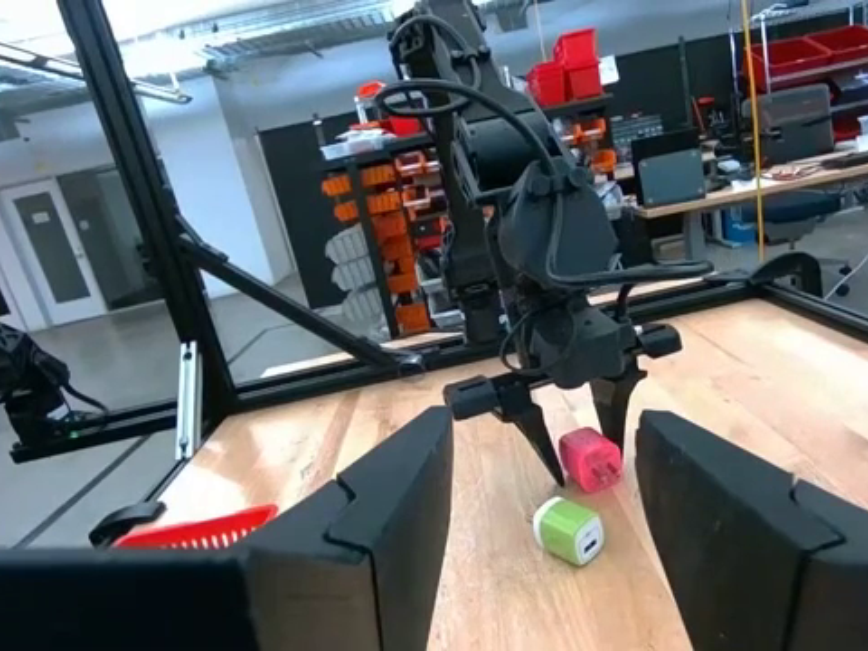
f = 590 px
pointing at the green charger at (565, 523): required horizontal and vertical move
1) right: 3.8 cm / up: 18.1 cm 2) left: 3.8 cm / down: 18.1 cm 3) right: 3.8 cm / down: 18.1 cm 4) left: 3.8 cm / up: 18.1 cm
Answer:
3
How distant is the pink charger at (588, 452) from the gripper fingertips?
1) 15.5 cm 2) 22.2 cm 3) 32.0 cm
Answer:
3
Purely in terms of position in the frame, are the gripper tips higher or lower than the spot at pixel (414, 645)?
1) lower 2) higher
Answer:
2
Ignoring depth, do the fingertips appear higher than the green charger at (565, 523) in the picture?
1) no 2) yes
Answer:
2
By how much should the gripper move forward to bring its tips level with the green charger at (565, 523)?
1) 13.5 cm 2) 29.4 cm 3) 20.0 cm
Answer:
3
